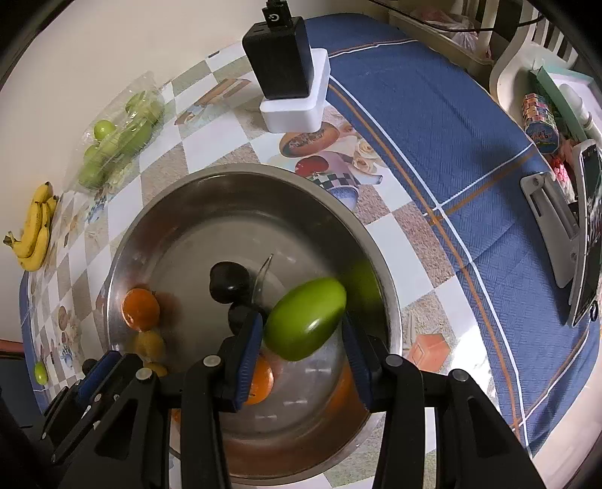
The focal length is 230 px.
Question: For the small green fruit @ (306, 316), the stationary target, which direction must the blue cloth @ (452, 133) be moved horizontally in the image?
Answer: Left.

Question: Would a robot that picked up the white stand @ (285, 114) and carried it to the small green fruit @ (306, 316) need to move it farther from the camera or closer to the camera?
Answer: Closer.

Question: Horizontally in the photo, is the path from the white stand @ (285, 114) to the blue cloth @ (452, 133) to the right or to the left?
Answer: Right.

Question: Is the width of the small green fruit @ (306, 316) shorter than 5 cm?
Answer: Yes.

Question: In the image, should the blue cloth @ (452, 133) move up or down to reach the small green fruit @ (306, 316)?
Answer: Down.

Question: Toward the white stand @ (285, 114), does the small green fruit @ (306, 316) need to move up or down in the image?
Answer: Up.

